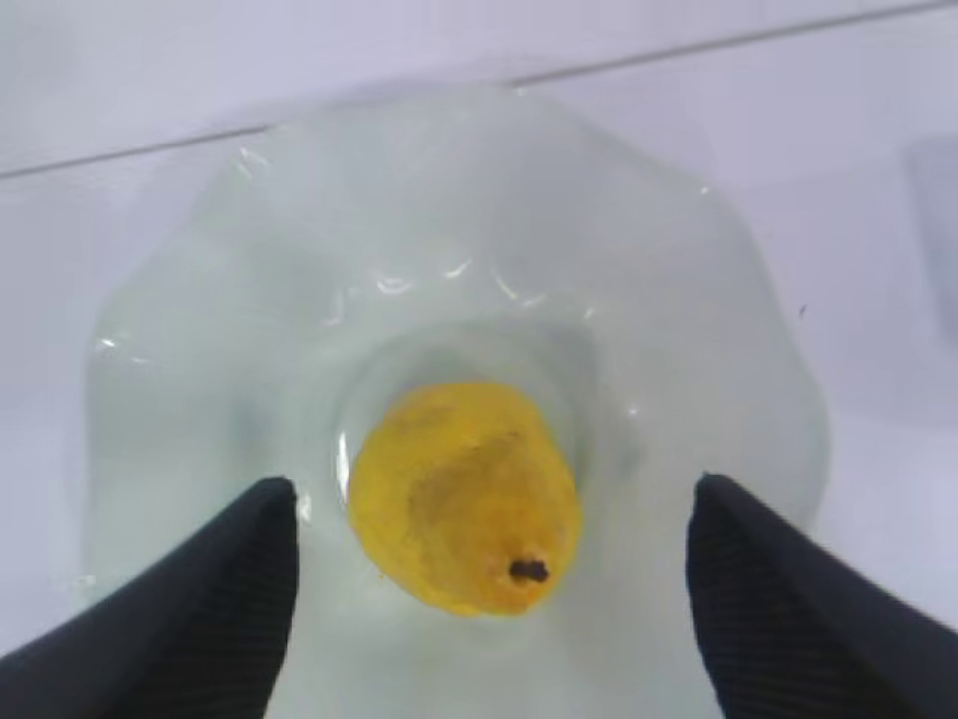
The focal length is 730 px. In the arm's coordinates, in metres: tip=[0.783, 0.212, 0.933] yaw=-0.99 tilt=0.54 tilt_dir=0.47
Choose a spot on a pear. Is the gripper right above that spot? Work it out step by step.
Pear: pixel (466, 493)
Spot straight below the gripper: (469, 503)
Error right in the picture ≈ -0.001 m
Error up in the picture ≈ 0.003 m
Picture right, in the arm's axes = (cos(yaw), sin(yaw)) = (cos(-0.99), sin(-0.99)) = (0.549, -0.836)
Picture up, in the arm's axes = (-sin(yaw), cos(yaw)) = (0.836, 0.549)
Move = error right × picture right + error up × picture up = -0.001 × (0.549, -0.836) + 0.003 × (0.836, 0.549) = (0.002, 0.002) m
Goal = tip + move = (0.783, 0.212) + (0.002, 0.002) = (0.785, 0.214) m
Distance to move = √(0.002² + 0.002²) = 0.003 m
Lined up (within 0.02 m)? 0.003 < 0.02, so yes
